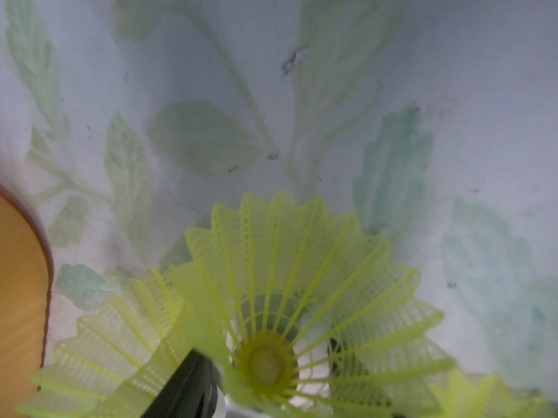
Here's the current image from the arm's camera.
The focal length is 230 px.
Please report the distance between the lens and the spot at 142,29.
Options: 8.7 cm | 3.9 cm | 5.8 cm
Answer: 8.7 cm
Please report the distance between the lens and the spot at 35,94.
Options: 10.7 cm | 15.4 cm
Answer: 10.7 cm
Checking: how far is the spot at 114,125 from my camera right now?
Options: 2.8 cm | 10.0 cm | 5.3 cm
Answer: 10.0 cm
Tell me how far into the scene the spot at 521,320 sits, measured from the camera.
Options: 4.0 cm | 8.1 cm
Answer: 8.1 cm
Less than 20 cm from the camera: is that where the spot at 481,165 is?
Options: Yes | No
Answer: Yes
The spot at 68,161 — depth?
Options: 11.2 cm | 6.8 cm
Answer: 11.2 cm
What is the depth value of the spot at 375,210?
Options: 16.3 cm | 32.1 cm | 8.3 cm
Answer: 8.3 cm
